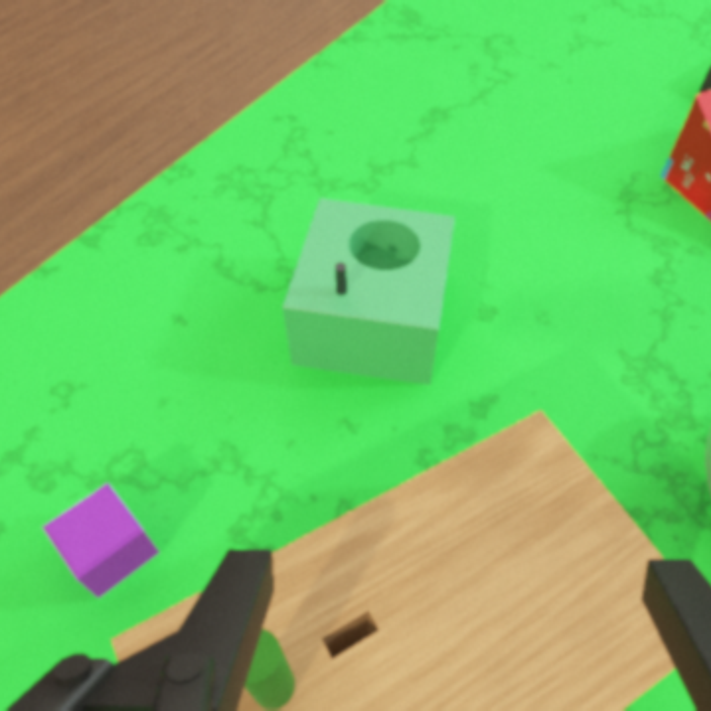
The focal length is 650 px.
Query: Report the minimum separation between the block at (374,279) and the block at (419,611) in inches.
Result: 2.3 inches.
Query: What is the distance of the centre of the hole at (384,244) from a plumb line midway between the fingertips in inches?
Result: 7.3 inches.
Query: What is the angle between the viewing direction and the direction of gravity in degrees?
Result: 36 degrees.
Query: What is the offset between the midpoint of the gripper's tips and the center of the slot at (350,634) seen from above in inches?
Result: 0.9 inches.
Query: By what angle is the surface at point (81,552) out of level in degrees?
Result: 0 degrees.
